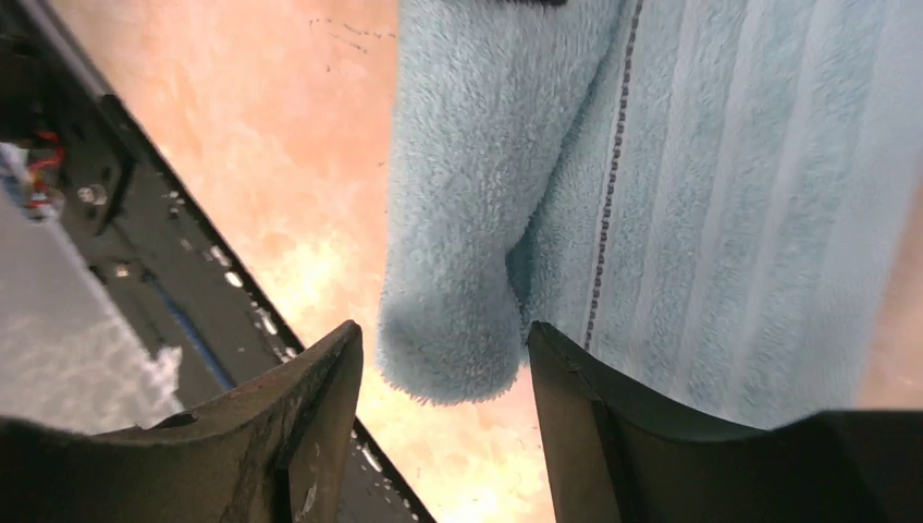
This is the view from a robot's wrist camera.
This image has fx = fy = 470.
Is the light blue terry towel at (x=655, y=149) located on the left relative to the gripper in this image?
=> No
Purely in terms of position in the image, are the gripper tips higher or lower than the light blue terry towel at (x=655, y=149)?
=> Lower
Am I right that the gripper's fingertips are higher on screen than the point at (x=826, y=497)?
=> Yes
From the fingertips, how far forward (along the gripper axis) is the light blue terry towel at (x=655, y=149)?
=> Around 3.8 cm
